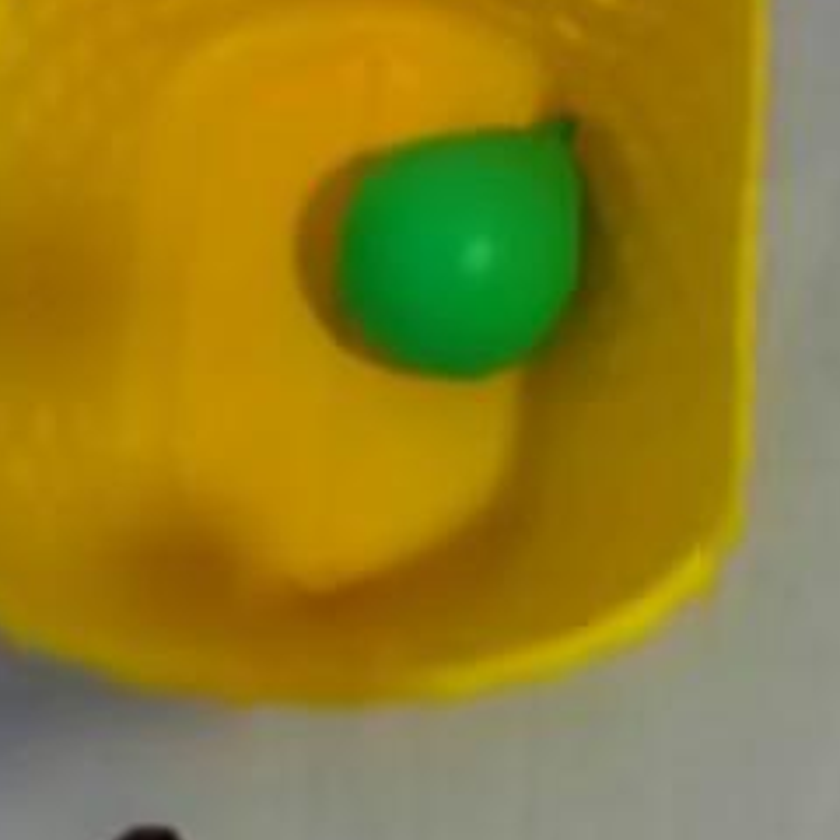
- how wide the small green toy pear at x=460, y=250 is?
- 6.7cm
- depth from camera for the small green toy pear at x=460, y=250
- 34.4cm
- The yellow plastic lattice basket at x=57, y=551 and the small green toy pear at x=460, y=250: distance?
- 12.8cm
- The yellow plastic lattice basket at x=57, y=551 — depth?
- 31.1cm
